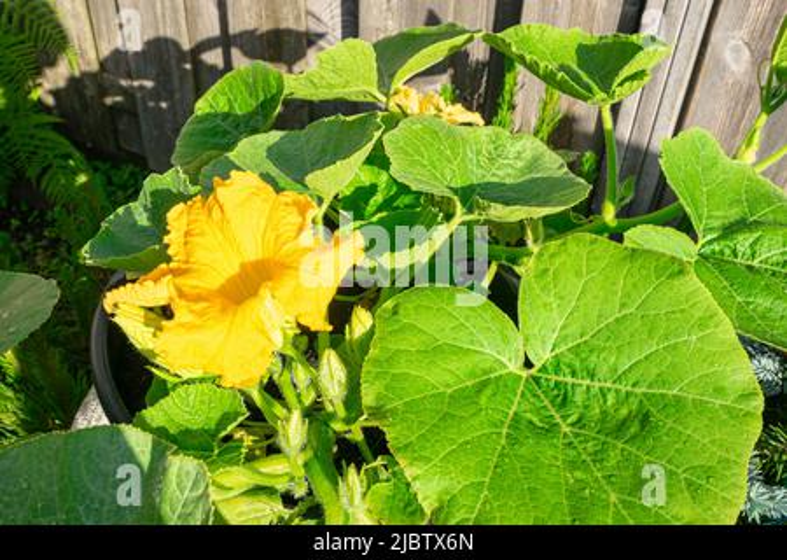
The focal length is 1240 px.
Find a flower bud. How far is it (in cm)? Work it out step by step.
Position in the image: (333, 378)
Endpoints: (327, 349), (338, 410)
Span in the image = √((338 − 327)² + (410 − 349)²) = 62 px
True span ≈ 4.5 cm
Depth = focal length × true span / span in the image = 1240 × 4.5 / 62 = 90.0 cm
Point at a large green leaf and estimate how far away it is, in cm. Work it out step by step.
Position in the image: (571, 396)
Endpoints: (364, 389), (759, 403)
Span in the image = √((759 − 364)² + (403 − 389)²) = 395 px
True span ≈ 27.2 cm
Depth = focal length × true span / span in the image = 1240 × 27.2 / 395 = 85.4 cm
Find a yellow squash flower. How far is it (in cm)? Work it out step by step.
Position in the image: (236, 280)
Endpoints: (149, 343), (357, 233)
Span in the image = √((357 − 149)² + (343 − 233)²) = 235 px
True span ≈ 16.1 cm
Depth = focal length × true span / span in the image = 1240 × 16.1 / 235 = 85.0 cm
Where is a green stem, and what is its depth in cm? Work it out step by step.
Position in the image: (611, 167)
Endpoints: (609, 105), (611, 226)
Span in the image = √((611 − 609)² + (226 − 105)²) = 121 px
True span ≈ 10.6 cm
Depth = focal length × true span / span in the image = 1240 × 10.6 / 121 = 108.6 cm
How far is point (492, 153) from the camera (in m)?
0.997
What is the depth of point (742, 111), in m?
1.401
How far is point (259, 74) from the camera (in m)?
1.108
